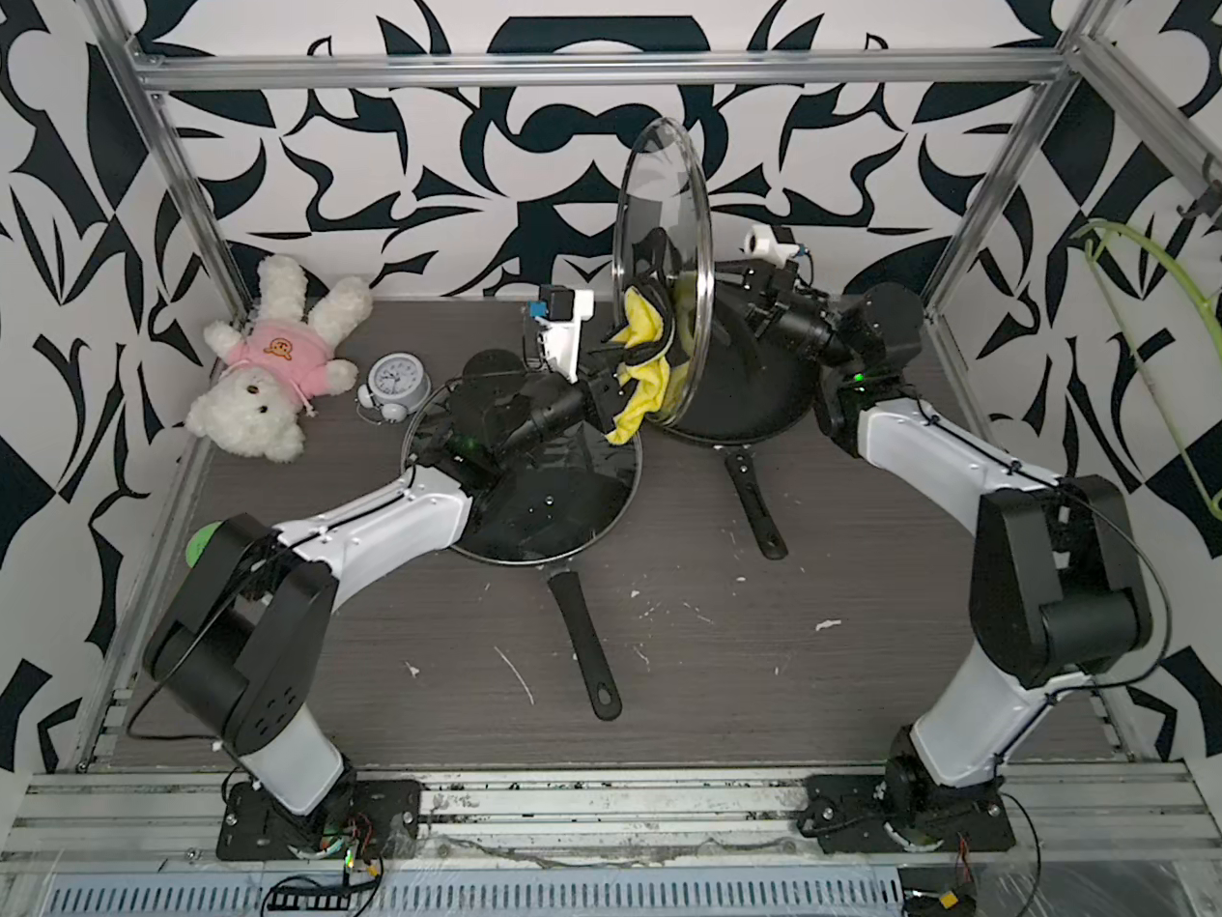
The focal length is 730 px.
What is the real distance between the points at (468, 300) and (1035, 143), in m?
0.872
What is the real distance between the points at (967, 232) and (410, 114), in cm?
86.7
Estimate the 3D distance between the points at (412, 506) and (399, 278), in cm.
72.3
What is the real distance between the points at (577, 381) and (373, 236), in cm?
61.5
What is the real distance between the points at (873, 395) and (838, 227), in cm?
54.4
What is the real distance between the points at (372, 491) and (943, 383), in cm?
93.9
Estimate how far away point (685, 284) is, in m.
0.731
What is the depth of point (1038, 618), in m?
0.485
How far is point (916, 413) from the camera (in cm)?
65.5
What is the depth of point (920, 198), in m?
1.131
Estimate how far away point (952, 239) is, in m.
1.184
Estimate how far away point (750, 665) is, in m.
0.857
